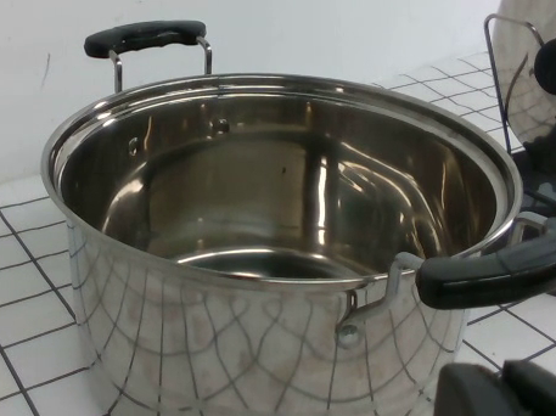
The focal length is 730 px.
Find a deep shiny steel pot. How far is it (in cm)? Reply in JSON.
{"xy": [279, 232], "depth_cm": 48.8}
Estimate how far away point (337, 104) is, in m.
0.44
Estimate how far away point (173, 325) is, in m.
0.30
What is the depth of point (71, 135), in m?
0.39
